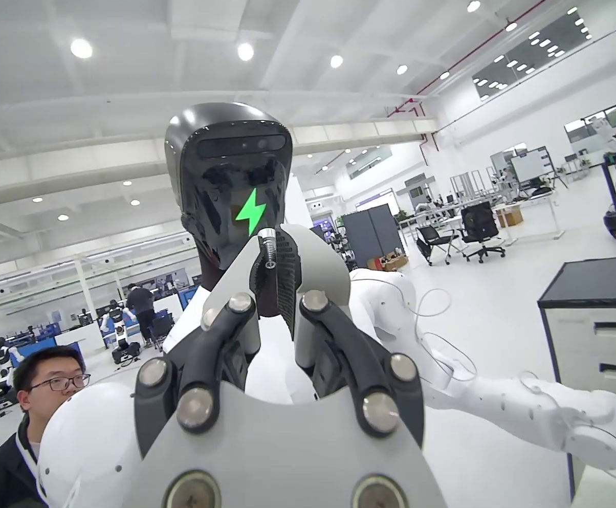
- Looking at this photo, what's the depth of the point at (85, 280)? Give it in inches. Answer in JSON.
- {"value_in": 219.5}
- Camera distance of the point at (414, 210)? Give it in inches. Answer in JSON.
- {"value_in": 259.7}
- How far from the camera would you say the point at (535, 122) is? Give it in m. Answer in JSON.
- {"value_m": 5.433}
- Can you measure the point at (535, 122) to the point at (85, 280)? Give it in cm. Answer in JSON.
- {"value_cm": 1144.4}
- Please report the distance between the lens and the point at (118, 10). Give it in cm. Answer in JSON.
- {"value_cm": 241.5}
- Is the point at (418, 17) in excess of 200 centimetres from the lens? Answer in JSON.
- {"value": true}
